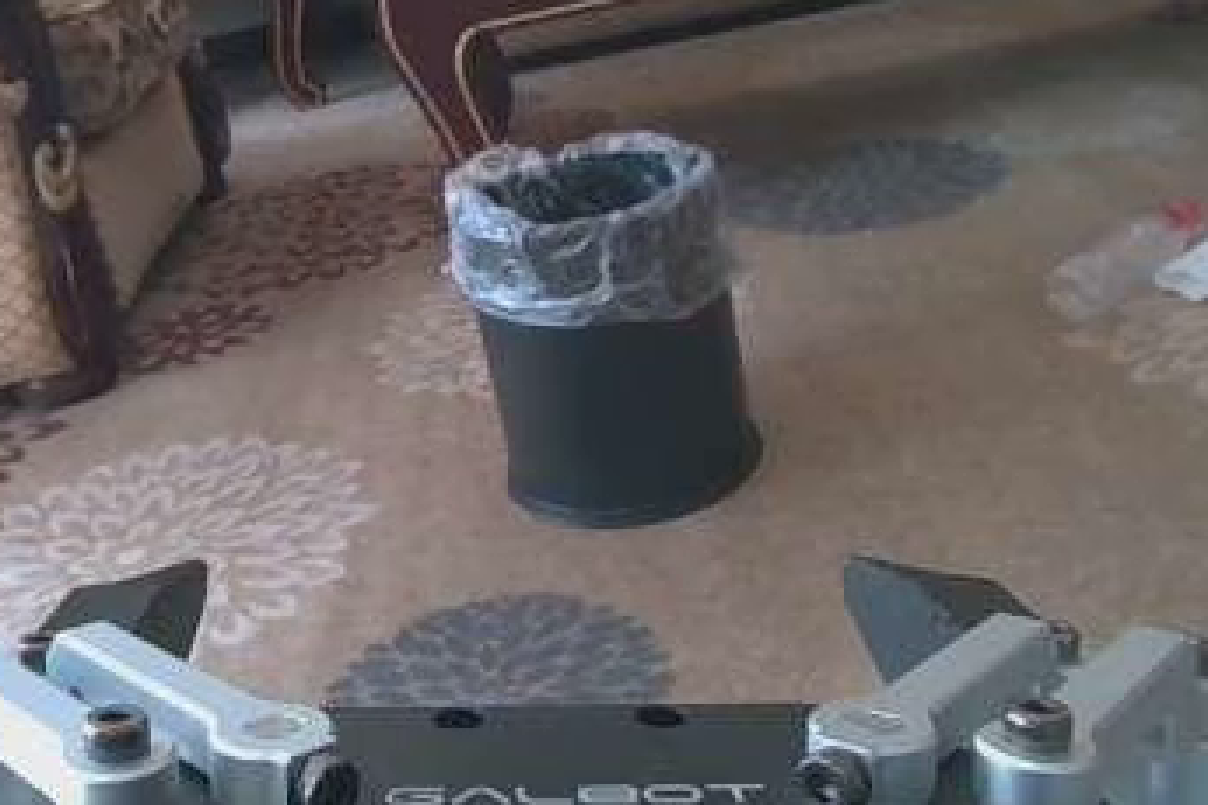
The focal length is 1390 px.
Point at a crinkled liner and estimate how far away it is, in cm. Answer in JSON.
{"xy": [596, 232], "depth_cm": 106.0}
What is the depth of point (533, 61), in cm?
288.9
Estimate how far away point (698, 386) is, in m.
1.124
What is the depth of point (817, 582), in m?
1.017
